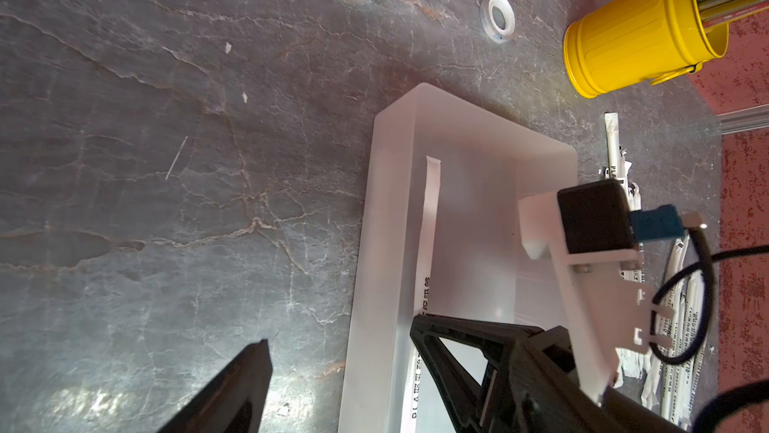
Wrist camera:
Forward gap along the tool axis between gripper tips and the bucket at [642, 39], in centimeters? 26 cm
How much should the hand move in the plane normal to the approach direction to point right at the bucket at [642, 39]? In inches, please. Right: 10 in, then up: 3 in
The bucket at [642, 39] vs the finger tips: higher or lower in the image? Higher
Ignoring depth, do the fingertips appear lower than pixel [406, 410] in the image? No
